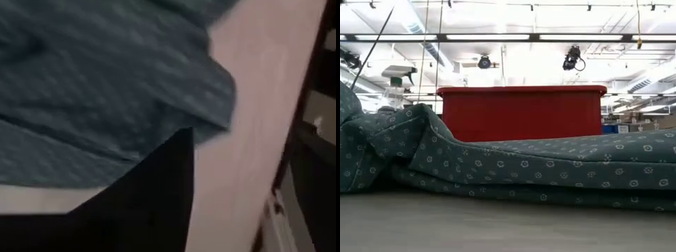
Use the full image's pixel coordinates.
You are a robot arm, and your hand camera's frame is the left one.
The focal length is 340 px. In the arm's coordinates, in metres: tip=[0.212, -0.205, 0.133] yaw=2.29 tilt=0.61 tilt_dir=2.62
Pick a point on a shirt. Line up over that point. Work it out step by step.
Shirt: at (48, 30)
Where the gripper would land: (123, 88)
Gap right in the image ~ -0.041 m
Gap up in the image ~ 0.038 m
Image right, in the arm's axes = (cos(yaw), sin(yaw)) = (cos(2.29), sin(2.29)) = (-0.659, 0.752)
Image up, in the arm's axes = (-sin(yaw), cos(yaw)) = (-0.752, -0.659)
Move = gap right * image right + gap up * image up = -0.041 * (-0.659, 0.752) + 0.038 * (-0.752, -0.659) = (-0.002, -0.056) m
New position = tip + move = (0.212, -0.205) + (-0.002, -0.056) = (0.210, -0.261) m
Length of the move = sqrt((-0.002)**2 + (-0.056)**2) = 0.056 m
Lined up already (within 0.02 m)? 0.056 >= 0.02, so no
